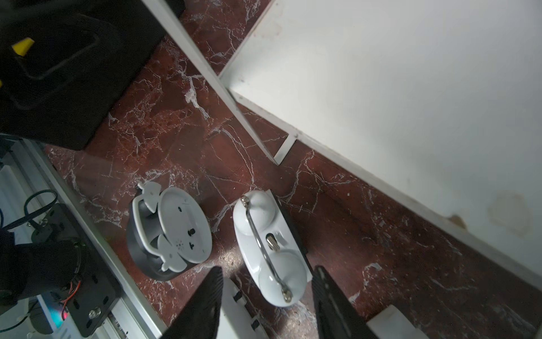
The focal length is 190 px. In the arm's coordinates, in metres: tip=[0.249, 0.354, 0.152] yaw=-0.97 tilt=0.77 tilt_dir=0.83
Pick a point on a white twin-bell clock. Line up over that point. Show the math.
White twin-bell clock: at (270, 254)
Going straight down, the gripper lands at: (280, 260)
Offset right in the picture: about -0.008 m
Offset up in the picture: about 0.003 m
Picture right, in the arm's axes = (cos(yaw), sin(yaw)) = (cos(-0.97), sin(-0.97)) = (0.565, -0.825)
Picture up, in the arm's axes = (-sin(yaw), cos(yaw)) = (0.825, 0.565)
Move = offset right * picture right + offset up * picture up = -0.008 * (0.565, -0.825) + 0.003 * (0.825, 0.565) = (-0.002, 0.008) m
New position = tip + move = (0.249, 0.354) + (-0.002, 0.008) = (0.247, 0.362) m
Length of the move = sqrt((-0.002)^2 + 0.008^2) = 0.008 m
Lined up before moving (within 0.02 m)? 0.008 < 0.02, so yes
